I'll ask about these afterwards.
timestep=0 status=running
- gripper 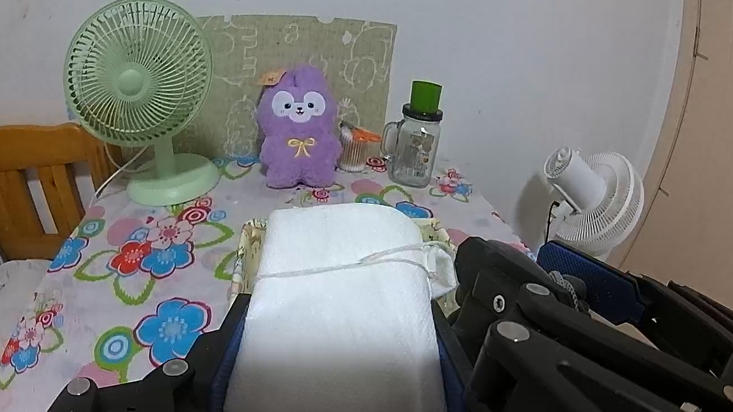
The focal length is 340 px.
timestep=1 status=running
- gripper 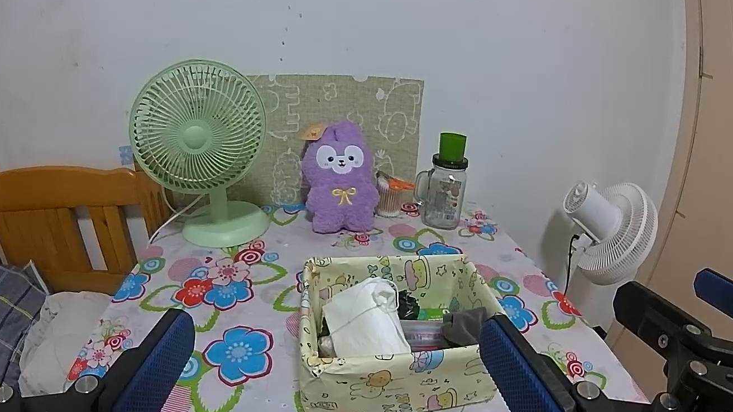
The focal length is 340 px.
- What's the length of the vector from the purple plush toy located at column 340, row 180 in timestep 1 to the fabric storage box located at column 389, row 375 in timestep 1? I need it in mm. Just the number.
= 422
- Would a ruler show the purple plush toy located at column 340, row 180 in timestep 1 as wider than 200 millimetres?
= No
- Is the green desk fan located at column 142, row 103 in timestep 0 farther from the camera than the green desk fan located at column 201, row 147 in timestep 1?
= No
